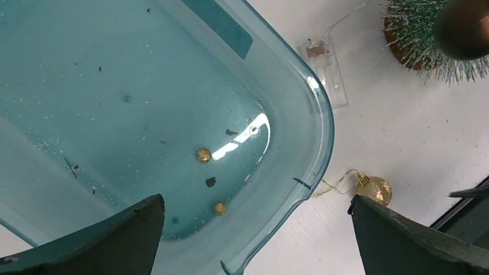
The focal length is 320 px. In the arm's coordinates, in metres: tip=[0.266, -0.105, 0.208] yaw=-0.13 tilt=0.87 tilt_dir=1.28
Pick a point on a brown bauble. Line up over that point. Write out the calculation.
Brown bauble: at (473, 25)
Spot straight below the gripper: (228, 176)
Offset right in the image ≈ 0.151 m
Offset up in the image ≈ 0.108 m
Image right, in the arm's axes = (cos(yaw), sin(yaw)) = (cos(-0.13), sin(-0.13)) = (0.992, -0.130)
Image up, in the arm's axes = (-sin(yaw), cos(yaw)) = (0.130, 0.992)
Move = offset right × image right + offset up × image up = 0.151 × (0.992, -0.130) + 0.108 × (0.130, 0.992) = (0.164, 0.088) m
Goal = tip + move = (0.266, -0.105) + (0.164, 0.088) = (0.430, -0.017) m
Length of the move = √(0.164² + 0.088²) = 0.186 m
Lined up to begin with (within 0.02 m)? 0.186 ≥ 0.02, so no
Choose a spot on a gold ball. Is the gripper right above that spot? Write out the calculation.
Gold ball: at (204, 153)
Spot straight below the gripper: (228, 176)
Offset right in the image ≈ -0.025 m
Offset up in the image ≈ 0.025 m
Image right, in the arm's axes = (cos(yaw), sin(yaw)) = (cos(-0.13), sin(-0.13)) = (0.992, -0.130)
Image up, in the arm's axes = (-sin(yaw), cos(yaw)) = (0.130, 0.992)
Move = offset right × image right + offset up × image up = -0.025 × (0.992, -0.130) + 0.025 × (0.130, 0.992) = (-0.022, 0.028) m
Goal = tip + move = (0.266, -0.105) + (-0.022, 0.028) = (0.244, -0.077) m
Length of the move = √((-0.022)² + 0.028²) = 0.036 m
Lined up (within 0.02 m)? 0.036 ≥ 0.02, so no
